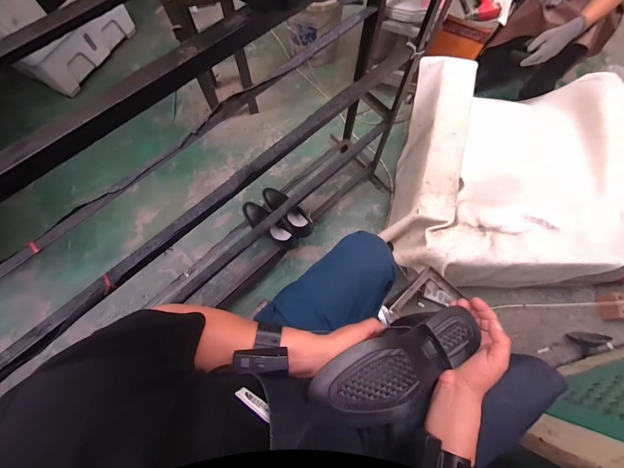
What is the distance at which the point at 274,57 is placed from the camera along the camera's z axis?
5.645ft

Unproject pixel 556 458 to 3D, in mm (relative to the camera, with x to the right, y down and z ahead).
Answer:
(524, 482, 619)

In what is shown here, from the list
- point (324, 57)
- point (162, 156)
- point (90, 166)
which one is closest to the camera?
point (162, 156)

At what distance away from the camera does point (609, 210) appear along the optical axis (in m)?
1.056

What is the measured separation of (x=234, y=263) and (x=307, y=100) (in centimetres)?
96.5

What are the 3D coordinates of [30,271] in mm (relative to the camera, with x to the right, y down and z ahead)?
(-1171, 157, 1206)

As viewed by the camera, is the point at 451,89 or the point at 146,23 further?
the point at 146,23

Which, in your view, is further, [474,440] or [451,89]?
[451,89]

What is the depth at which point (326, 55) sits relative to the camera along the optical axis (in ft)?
5.277

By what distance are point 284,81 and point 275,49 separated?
0.311 m

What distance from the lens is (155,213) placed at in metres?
1.358

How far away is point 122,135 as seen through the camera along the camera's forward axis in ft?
4.696

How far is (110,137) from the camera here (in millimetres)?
1404

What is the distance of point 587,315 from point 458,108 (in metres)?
1.032

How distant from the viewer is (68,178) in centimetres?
135.4

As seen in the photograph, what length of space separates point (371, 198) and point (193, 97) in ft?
3.541

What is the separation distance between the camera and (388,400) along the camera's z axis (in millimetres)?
365

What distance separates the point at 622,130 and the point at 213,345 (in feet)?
5.177

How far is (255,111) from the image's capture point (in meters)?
1.496

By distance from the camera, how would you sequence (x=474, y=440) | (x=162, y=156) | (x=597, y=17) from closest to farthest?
1. (x=474, y=440)
2. (x=162, y=156)
3. (x=597, y=17)

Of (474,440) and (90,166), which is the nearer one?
(474,440)

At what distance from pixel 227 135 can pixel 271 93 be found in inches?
13.22

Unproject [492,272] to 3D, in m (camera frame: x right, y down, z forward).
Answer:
(0.638, 0.136, 1.019)
